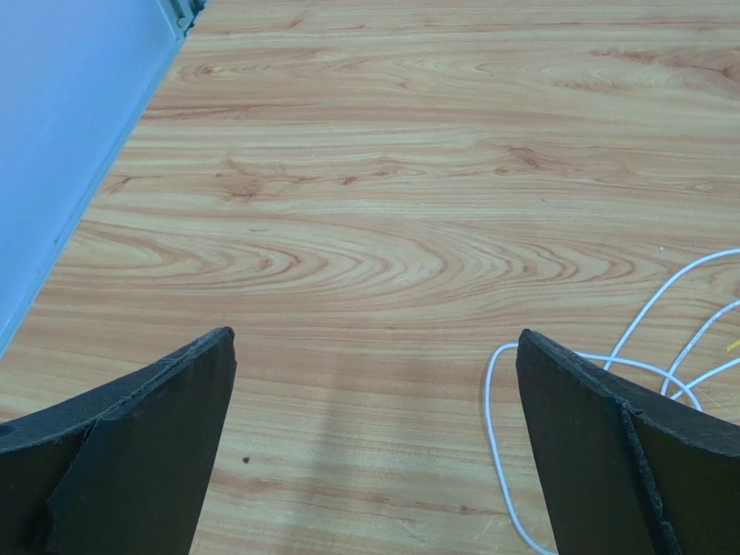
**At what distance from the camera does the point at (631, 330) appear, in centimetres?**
Looking through the camera, the point at (631, 330) is about 24.5 centimetres away.

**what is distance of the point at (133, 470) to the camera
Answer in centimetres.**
Looking through the camera, the point at (133, 470) is about 8.8 centimetres away.

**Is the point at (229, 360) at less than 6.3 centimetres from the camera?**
No.

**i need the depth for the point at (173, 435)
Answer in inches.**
The point at (173, 435) appears at a camera distance of 4.1 inches.

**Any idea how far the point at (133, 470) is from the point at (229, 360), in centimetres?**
Straight-line distance, the point at (133, 470) to the point at (229, 360): 5.7 centimetres.

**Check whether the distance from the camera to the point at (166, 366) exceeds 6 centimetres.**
Yes.

